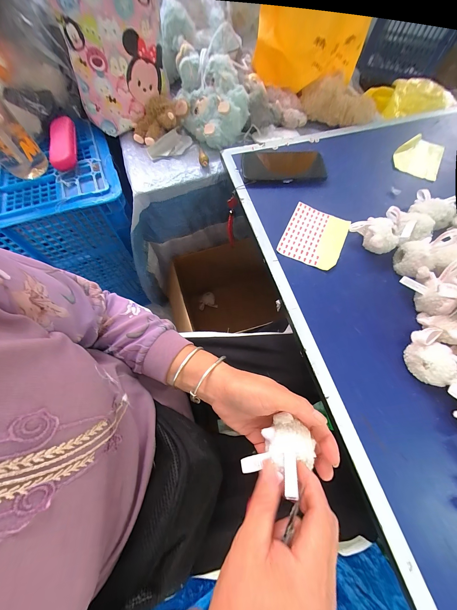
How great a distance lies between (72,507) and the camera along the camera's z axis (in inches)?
6.73

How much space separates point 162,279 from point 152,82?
1.544 feet

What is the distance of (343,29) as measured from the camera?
43.9 cm

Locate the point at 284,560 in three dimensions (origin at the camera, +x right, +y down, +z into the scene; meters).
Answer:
(0.042, 0.189, 0.165)

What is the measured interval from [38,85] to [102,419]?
702mm

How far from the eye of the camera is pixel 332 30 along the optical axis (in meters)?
0.439

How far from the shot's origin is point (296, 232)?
0.396m

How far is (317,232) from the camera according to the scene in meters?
0.397

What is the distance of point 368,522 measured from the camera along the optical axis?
302 mm

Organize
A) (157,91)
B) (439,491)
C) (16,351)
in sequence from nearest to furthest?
(16,351)
(439,491)
(157,91)

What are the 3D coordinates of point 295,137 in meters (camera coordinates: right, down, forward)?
(0.147, -0.368, 0.491)

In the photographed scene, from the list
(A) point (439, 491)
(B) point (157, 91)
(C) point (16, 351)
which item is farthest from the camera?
(B) point (157, 91)

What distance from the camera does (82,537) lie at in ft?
0.560

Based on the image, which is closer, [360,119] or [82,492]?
[82,492]

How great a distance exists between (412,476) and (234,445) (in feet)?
0.886

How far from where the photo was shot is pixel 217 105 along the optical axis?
1.580 feet

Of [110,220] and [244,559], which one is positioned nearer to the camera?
[244,559]

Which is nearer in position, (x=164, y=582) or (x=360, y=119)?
(x=164, y=582)

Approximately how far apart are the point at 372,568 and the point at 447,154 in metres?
0.973

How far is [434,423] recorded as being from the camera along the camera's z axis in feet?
0.912

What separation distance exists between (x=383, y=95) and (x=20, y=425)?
1240mm

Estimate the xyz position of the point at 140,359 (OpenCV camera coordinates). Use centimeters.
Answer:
(-11.9, 7.3, 30.1)

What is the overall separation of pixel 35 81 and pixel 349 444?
87.7cm
